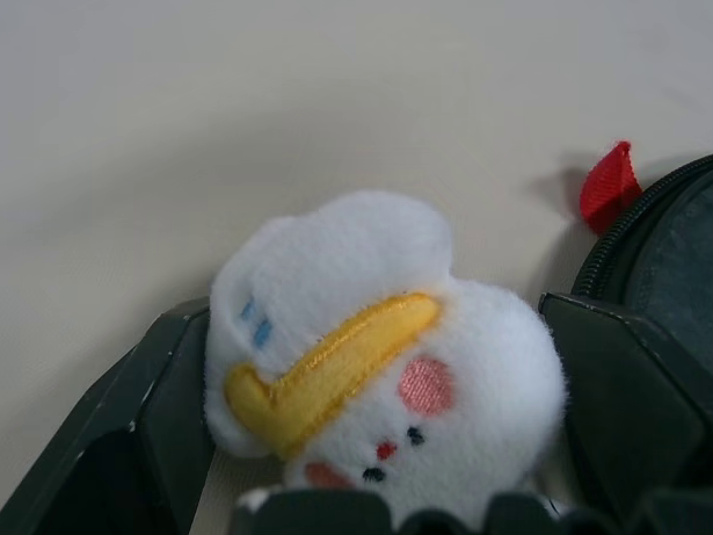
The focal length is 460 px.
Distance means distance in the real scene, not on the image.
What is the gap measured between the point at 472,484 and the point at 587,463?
2.5 cm

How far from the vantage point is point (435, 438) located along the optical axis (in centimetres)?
7.4

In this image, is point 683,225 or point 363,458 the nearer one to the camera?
point 363,458

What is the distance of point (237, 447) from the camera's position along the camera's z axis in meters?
0.08

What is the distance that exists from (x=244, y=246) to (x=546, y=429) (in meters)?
0.06

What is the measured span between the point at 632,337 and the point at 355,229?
0.156 feet

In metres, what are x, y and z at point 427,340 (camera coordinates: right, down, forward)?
(0.012, 0.012, 0.078)

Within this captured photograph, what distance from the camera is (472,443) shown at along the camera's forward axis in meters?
0.07

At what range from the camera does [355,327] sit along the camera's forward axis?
7.6 centimetres

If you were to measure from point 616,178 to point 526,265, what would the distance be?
0.113 ft

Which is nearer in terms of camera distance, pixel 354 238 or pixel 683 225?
pixel 354 238

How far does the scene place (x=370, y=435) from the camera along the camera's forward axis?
0.239ft

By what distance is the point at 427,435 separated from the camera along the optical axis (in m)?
0.07

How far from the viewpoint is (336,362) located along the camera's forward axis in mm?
74

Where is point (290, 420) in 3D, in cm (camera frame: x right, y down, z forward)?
(-1.1, 2.4, 7.3)

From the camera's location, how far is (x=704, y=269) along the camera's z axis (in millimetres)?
114

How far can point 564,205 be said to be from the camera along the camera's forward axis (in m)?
0.14

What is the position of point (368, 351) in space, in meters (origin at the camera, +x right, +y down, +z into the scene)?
(0.002, 0.014, 0.075)

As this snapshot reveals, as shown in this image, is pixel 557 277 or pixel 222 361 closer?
pixel 222 361

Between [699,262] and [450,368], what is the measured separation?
82 millimetres

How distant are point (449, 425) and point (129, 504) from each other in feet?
0.16
